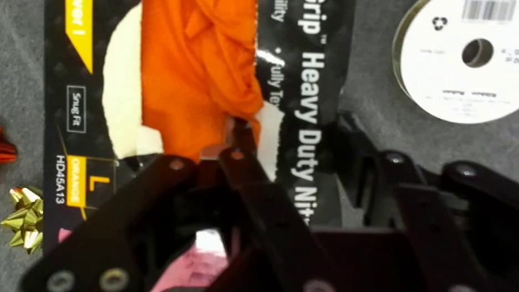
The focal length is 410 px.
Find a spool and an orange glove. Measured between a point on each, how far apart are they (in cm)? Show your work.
Spool: at (477, 37), depth ≈ 27.6 cm
Orange glove: at (198, 38), depth ≈ 15.4 cm
Gap across the image ≈ 18.3 cm
Depth gap = 27.6 − 15.4 = 12.2 cm
Distance = √(gap across the image² + depth gap²) = √(18.3² + 12.2²) = 22.0 cm
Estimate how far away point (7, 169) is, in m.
0.35
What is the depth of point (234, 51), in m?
0.15
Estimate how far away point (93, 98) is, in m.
0.16
